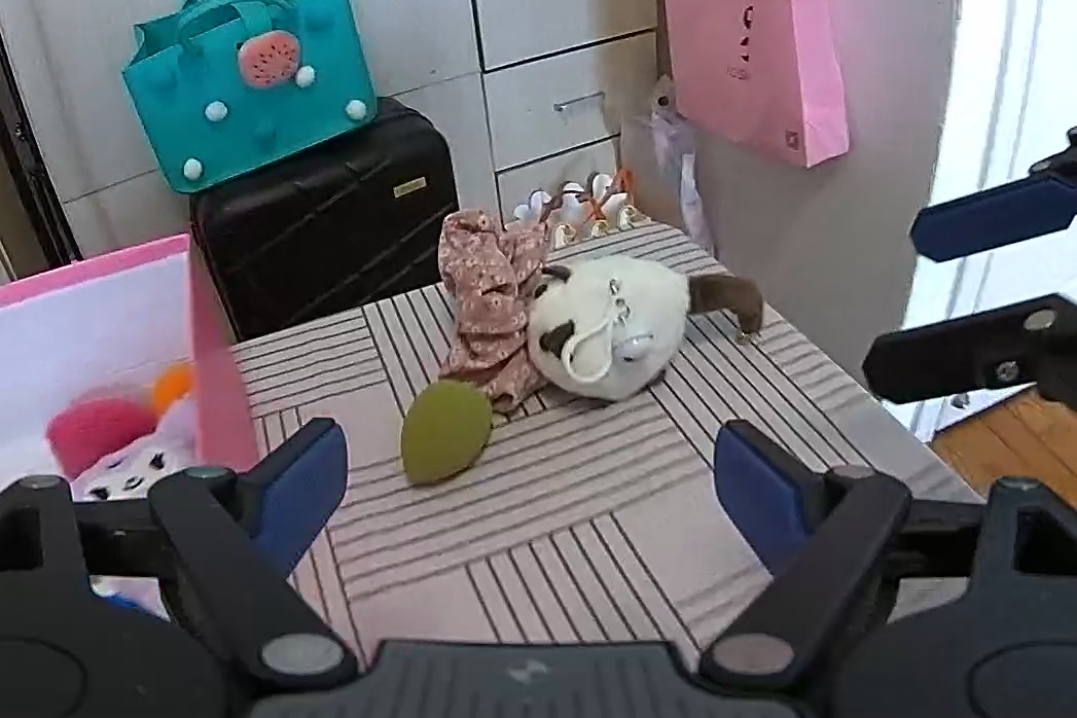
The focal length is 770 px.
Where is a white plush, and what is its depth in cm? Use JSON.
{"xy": [607, 330], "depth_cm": 36.5}
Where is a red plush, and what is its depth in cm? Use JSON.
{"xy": [93, 433], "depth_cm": 35.0}
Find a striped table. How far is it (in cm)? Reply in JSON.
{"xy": [571, 546], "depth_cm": 32.6}
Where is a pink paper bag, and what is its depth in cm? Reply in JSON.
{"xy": [756, 63], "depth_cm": 98.4}
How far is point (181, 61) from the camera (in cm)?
83.0
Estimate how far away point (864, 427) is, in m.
0.365
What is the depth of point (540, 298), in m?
0.390
